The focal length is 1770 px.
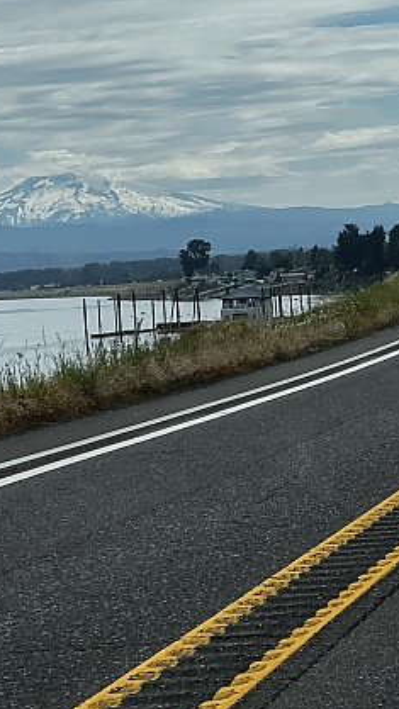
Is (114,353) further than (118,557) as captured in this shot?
Yes

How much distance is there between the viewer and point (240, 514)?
33.9 ft

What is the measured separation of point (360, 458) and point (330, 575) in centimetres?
464

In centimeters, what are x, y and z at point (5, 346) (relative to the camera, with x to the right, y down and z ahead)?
(-428, -17, 3923)

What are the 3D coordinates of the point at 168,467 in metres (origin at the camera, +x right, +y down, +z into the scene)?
(-0.22, 0.83, 13.03)

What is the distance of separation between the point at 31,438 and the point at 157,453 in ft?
8.73

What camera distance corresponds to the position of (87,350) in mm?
23239

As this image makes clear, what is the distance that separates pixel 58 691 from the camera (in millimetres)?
6218

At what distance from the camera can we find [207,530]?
32.2ft

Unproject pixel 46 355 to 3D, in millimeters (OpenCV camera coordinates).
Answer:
(-1943, 11, 22518)

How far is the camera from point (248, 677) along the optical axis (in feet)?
20.4

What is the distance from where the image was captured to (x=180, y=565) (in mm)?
8734

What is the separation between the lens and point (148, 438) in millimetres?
15455

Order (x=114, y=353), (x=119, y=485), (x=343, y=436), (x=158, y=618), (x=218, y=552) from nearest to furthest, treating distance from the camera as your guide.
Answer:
(x=158, y=618)
(x=218, y=552)
(x=119, y=485)
(x=343, y=436)
(x=114, y=353)

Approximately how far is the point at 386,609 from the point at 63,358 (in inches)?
565

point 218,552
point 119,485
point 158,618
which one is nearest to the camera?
point 158,618

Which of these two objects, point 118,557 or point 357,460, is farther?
point 357,460

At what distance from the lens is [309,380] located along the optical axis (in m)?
21.5

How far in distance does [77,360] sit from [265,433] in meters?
7.03

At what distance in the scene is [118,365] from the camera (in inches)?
863

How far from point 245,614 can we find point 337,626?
46 centimetres

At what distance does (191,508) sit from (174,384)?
11642 mm

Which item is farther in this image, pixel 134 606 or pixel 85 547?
pixel 85 547
